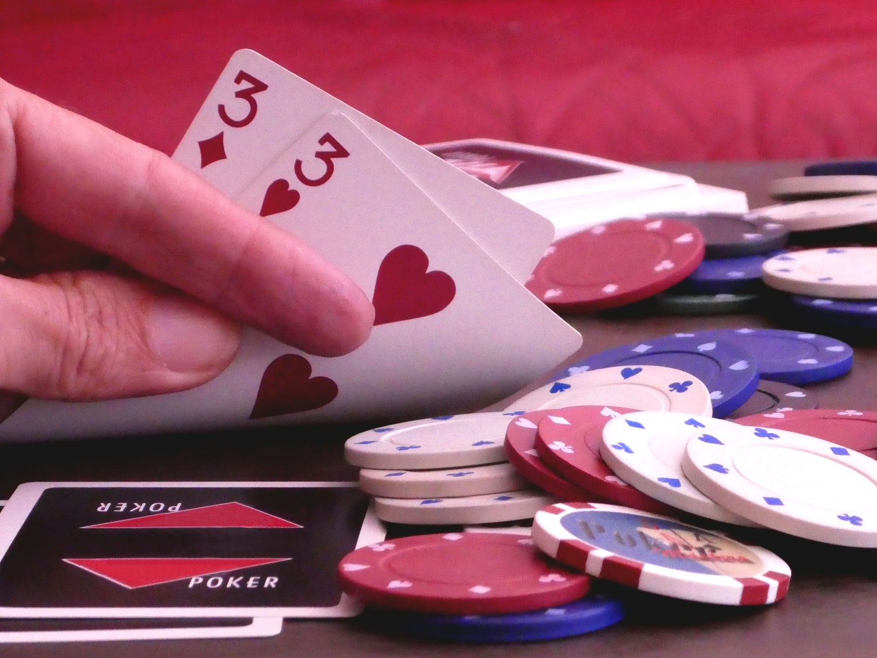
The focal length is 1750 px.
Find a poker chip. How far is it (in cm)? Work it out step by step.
Position in the image: (659, 554)
Edge pixels: (533, 523), (788, 586)
Apparent span = √((788 − 533)² + (586 − 523)²) = 263 px
True span ≈ 4.0 cm
Distance = focal length × true span / apparent span = 1750 × 4.0 / 263 = 26.6 cm
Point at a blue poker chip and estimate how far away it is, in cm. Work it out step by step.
Position in the image: (520, 621)
Edge pixels: (396, 621), (625, 612)
Apparent span = √((625 − 396)² + (621 − 612)²) = 229 px
True span ≈ 3.3 cm
Distance = focal length × true span / apparent span = 1750 × 3.3 / 229 = 25.2 cm
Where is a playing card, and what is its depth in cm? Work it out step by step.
Position in the image: (294, 106)
Edge pixels: (206, 99), (550, 236)
Apparent span = √((550 − 206)² + (236 − 99)²) = 370 px
True span ≈ 6.9 cm
Distance = focal length × true span / apparent span = 1750 × 6.9 / 370 = 32.6 cm
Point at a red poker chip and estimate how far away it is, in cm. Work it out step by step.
Position in the image: (459, 575)
Edge pixels: (337, 570), (588, 579)
Apparent span = √((588 − 337)² + (579 − 570)²) = 251 px
True span ≈ 3.7 cm
Distance = focal length × true span / apparent span = 1750 × 3.7 / 251 = 25.8 cm
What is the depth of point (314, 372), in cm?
33.0
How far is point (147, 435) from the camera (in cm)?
33.4
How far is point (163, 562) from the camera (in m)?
0.277
